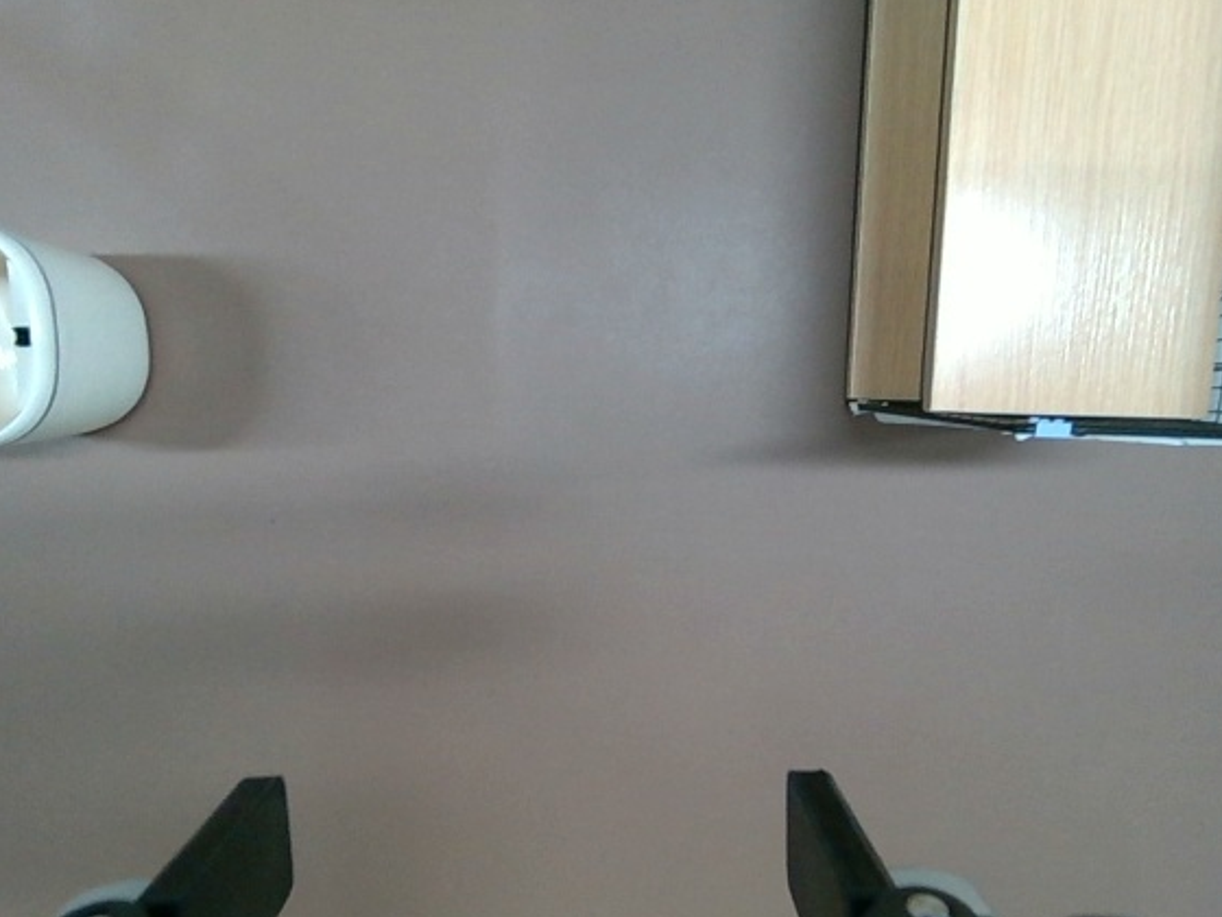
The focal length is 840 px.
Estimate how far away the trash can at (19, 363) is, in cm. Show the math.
Real span ≈ 11.6 cm
Endpoints: (19, 239), (19, 442)
Span in pixels = 442 - 239 = 203 px
Depth = focal length · real span / span in pixels = 840 · 11.6 / 203 = 48.0 cm
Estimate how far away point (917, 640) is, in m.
0.63
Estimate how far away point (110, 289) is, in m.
0.56
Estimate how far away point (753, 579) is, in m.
0.63
